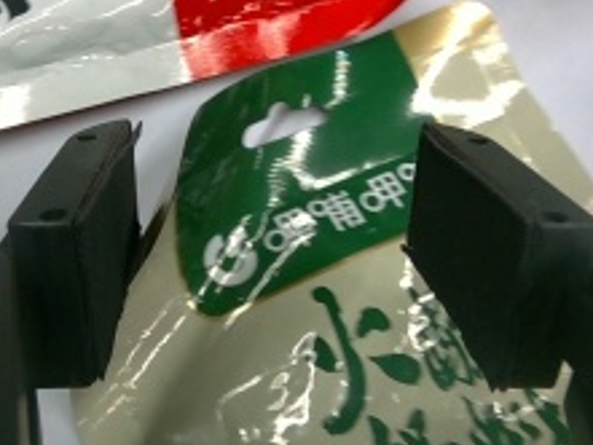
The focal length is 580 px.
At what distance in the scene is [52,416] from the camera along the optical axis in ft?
0.35

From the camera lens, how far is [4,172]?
0.12 metres

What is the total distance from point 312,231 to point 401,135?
32 millimetres

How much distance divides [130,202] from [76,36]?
47 mm

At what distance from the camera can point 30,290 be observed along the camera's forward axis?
0.244ft

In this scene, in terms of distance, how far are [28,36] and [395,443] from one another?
0.11m

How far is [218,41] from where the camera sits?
0.13 metres

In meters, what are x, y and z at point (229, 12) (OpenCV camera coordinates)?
(-0.016, -0.049, 0.133)

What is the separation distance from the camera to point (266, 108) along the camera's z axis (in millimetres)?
132

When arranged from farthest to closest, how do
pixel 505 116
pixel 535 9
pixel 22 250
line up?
pixel 535 9, pixel 505 116, pixel 22 250

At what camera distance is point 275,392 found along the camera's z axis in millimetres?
118

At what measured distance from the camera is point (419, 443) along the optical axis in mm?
118

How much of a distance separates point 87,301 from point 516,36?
0.14 m

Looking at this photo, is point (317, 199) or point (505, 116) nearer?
point (317, 199)

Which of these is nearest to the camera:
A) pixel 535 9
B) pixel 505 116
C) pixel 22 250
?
pixel 22 250

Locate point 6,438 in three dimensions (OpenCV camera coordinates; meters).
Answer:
(-0.025, 0.019, 0.049)

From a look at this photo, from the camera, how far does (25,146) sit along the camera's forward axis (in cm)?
12.2

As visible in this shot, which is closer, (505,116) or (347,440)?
(347,440)

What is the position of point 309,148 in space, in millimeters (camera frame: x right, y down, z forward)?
(3, -16, 130)

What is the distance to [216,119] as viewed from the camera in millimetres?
131

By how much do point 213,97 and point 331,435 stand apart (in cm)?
7.8

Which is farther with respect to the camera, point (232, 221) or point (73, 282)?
point (232, 221)

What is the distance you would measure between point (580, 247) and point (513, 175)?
0.60 inches
